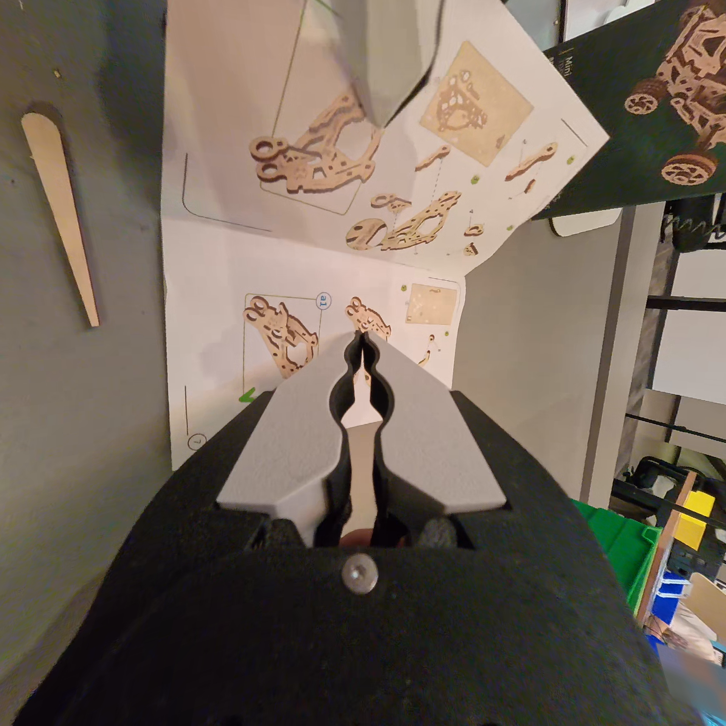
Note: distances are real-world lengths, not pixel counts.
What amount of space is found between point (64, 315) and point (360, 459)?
0.139m

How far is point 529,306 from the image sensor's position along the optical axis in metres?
0.258

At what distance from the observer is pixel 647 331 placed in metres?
3.416

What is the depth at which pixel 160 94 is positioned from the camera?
91 millimetres

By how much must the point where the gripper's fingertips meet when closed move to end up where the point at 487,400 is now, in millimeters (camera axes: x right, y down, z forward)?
(102, 46, 97)

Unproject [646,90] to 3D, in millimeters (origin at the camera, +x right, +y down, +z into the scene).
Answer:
(152, -146, 163)

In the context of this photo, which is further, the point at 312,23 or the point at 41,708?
the point at 312,23

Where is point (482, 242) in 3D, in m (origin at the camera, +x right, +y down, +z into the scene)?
(0.066, -0.067, 0.169)

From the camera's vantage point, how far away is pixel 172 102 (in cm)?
8.3

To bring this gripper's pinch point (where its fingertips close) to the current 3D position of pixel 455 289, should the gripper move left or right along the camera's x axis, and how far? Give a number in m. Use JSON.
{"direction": "right", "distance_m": 0.058}

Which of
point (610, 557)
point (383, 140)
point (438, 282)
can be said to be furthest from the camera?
point (610, 557)

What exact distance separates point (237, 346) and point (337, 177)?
0.240ft

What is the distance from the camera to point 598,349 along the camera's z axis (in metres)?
0.393

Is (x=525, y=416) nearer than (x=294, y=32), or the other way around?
(x=294, y=32)

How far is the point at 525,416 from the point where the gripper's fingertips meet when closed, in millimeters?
227

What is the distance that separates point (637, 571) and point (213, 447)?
376mm

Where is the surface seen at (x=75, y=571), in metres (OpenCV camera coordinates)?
(-0.098, 0.071, 0.103)

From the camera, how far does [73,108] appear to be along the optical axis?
0.269ft

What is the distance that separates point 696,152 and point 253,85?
0.223 metres

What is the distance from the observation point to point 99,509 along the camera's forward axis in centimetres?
10.4

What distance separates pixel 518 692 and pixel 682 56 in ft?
0.871

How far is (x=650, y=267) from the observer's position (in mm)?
460

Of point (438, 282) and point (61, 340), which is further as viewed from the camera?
point (438, 282)

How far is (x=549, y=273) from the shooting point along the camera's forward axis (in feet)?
0.875

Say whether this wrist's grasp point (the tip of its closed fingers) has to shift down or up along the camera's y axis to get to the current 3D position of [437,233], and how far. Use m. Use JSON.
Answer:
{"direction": "up", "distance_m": 0.049}

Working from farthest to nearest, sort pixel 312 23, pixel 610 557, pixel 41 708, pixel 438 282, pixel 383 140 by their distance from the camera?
pixel 610 557
pixel 438 282
pixel 383 140
pixel 312 23
pixel 41 708

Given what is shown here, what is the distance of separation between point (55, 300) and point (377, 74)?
0.346 feet
